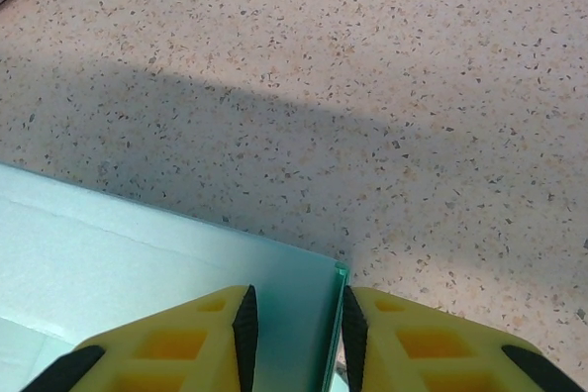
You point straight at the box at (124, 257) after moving 4.7 centimeters to the left and 0.3 centimeters up.
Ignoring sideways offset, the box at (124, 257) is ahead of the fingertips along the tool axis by 1.4 centimeters.
